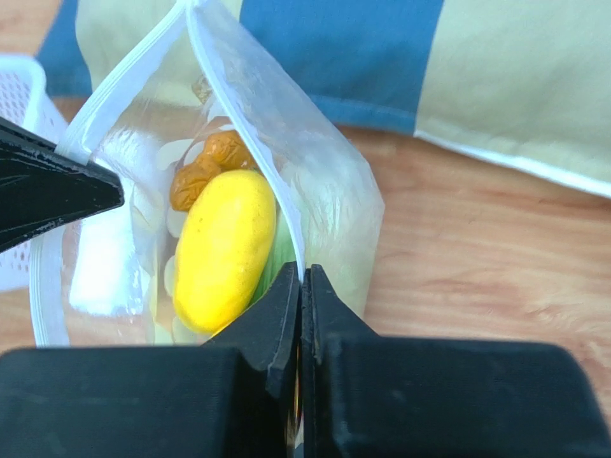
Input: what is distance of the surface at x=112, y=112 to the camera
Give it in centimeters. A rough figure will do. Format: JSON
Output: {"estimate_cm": 16}
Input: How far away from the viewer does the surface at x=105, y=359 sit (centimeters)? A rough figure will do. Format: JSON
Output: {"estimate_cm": 3}
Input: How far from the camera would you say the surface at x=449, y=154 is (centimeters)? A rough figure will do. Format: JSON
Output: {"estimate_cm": 42}
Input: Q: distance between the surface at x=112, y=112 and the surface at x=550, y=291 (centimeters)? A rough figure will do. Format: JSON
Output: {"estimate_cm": 38}
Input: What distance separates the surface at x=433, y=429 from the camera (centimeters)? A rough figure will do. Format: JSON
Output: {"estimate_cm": 3}
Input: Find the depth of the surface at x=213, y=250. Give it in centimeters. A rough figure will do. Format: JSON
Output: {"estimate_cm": 17}
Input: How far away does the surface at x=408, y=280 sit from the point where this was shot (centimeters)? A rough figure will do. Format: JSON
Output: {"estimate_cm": 39}
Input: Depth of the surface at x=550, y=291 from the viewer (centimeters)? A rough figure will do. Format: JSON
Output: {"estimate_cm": 37}
